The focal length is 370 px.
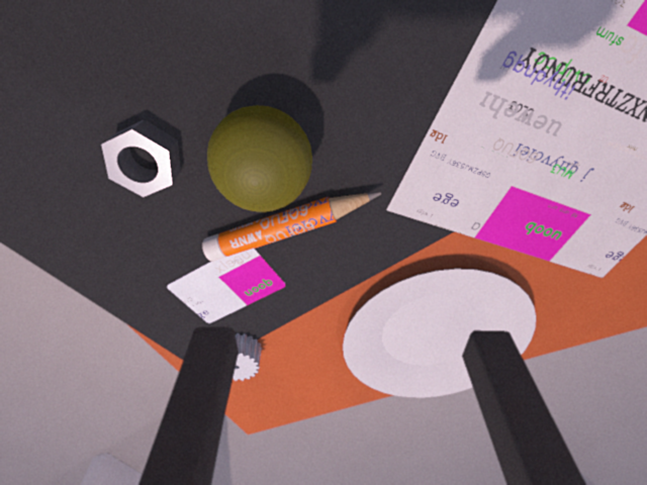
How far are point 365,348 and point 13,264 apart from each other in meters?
1.292

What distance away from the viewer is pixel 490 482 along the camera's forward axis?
2.201 m

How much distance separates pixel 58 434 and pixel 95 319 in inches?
34.40

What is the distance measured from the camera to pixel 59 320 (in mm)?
1309

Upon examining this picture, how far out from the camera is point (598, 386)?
1.663m

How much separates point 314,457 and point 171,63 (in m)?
2.126

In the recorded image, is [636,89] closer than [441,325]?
Yes

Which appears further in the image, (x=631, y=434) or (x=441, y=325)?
(x=631, y=434)

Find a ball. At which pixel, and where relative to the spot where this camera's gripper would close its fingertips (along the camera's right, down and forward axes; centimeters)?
(259, 158), offset (-4.2, -7.5, 7.1)

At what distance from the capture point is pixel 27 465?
1.890m

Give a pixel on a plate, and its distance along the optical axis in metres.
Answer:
(432,330), 0.355 metres

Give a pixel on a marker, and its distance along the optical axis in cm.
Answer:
(282, 225), 26.2 cm

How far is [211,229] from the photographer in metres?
0.283

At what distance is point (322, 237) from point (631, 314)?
314 millimetres

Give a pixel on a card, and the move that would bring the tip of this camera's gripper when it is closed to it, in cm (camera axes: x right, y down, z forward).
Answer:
[226,285], offset (-9.1, 0.5, 19.5)

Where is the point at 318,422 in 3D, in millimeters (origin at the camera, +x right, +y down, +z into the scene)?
(-22, 854, 1756)

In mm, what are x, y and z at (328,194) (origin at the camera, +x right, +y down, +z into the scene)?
(3, -35, 269)

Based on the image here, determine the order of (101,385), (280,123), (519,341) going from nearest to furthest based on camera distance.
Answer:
(280,123) → (519,341) → (101,385)

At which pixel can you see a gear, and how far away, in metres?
(247, 357), 0.336 metres

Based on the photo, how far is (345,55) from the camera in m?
0.217

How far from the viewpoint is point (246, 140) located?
190 millimetres

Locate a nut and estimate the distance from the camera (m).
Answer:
(134, 172), 0.243 m

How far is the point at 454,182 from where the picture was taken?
10.49 inches
